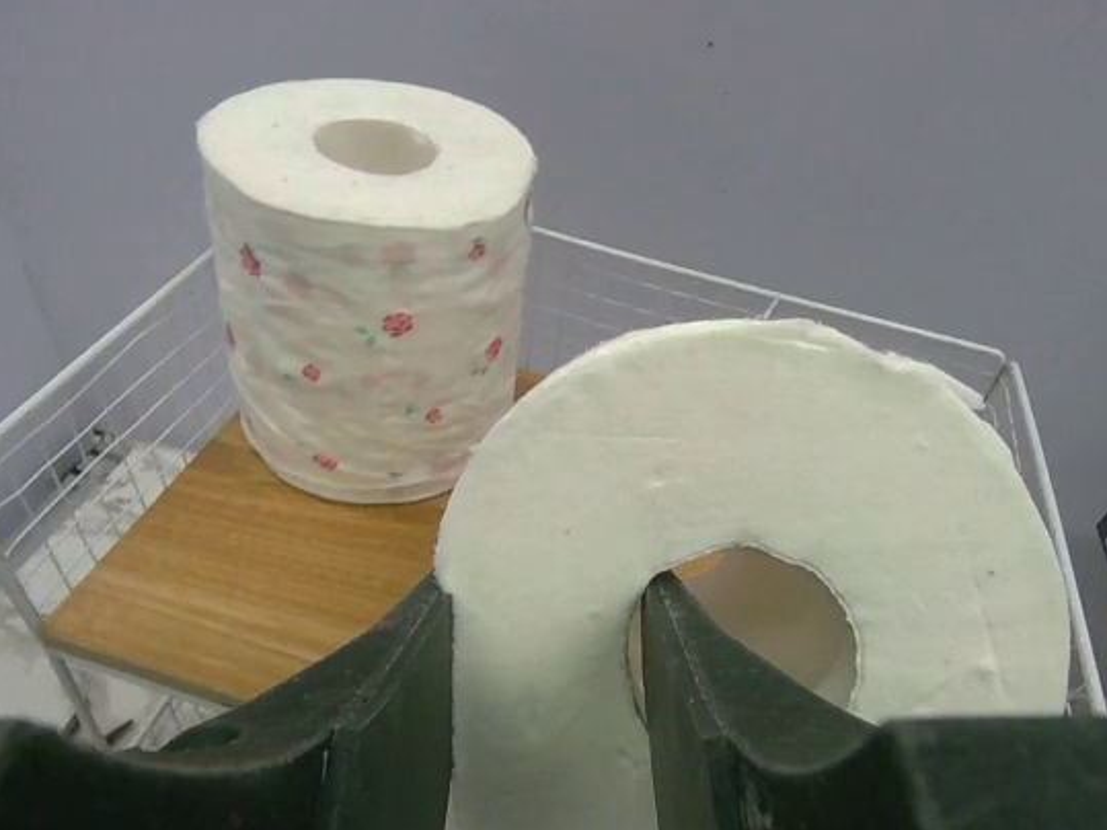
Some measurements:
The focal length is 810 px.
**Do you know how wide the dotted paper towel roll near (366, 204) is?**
9.8 cm

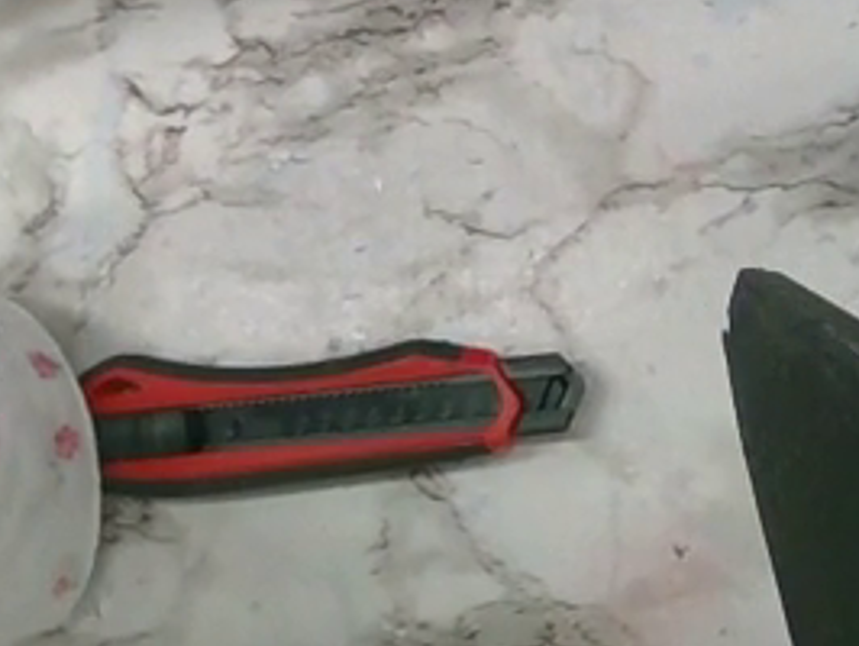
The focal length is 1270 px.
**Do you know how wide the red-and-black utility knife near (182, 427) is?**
3.1 cm

